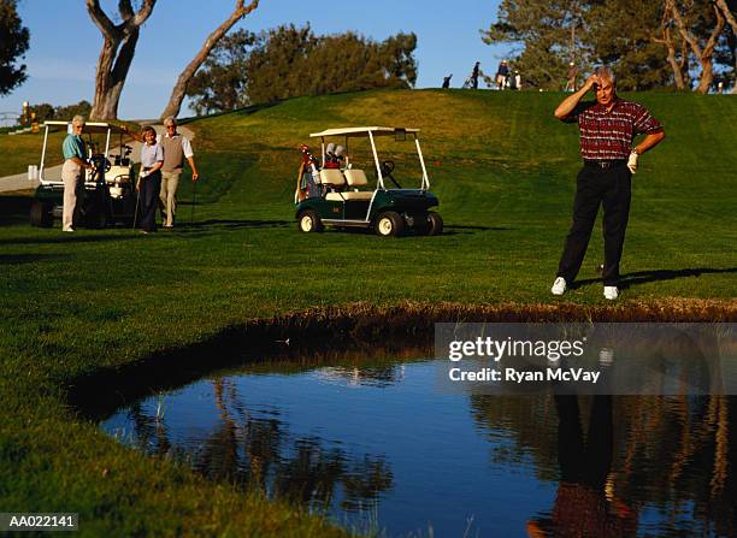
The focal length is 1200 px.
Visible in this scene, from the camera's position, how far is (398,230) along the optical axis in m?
21.0

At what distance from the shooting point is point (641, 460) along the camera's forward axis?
6.60 m

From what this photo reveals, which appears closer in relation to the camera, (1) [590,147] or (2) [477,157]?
(1) [590,147]

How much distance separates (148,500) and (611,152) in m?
7.78

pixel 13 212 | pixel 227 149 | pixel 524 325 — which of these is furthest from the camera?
pixel 227 149

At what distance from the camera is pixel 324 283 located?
12.7 m

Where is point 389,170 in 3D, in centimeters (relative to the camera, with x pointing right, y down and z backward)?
(37, -174, -2109)

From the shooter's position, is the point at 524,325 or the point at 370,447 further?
the point at 524,325

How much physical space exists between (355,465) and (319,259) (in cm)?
973

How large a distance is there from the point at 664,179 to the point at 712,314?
32258 mm

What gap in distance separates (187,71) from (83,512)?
54.7 m

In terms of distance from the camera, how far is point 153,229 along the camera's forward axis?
20109 mm

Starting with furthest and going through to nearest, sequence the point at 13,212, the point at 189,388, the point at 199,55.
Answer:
the point at 199,55, the point at 13,212, the point at 189,388

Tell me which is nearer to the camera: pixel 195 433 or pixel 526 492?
pixel 526 492

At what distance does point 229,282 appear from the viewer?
41.9ft

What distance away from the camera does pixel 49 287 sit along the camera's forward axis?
1162 cm

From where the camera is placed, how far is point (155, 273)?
13359 millimetres

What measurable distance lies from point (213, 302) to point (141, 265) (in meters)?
3.56

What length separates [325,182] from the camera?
21.9 m

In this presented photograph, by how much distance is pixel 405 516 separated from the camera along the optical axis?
215 inches

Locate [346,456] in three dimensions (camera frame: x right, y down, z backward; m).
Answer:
(-0.12, 1.02, -6.53)

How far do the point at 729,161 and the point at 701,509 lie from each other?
147 feet

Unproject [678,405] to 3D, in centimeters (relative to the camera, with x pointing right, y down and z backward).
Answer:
(211, 92, -814)
